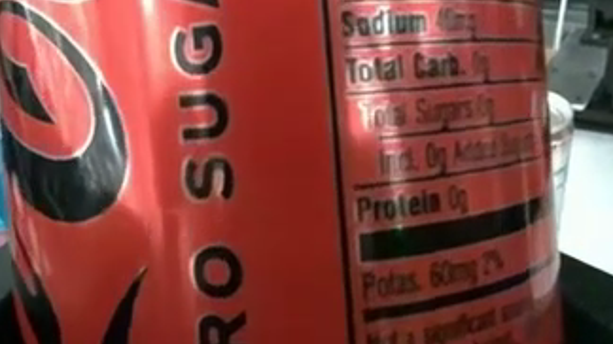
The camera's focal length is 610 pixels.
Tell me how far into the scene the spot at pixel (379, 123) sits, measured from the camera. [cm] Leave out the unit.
6.1
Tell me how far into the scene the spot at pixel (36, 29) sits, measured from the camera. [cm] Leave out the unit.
6.0
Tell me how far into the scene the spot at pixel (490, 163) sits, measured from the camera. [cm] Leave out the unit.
6.8
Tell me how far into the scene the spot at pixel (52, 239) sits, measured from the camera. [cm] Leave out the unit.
6.2
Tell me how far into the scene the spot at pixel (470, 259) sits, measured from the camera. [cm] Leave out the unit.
6.5
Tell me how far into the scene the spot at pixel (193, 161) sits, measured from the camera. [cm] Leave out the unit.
5.8
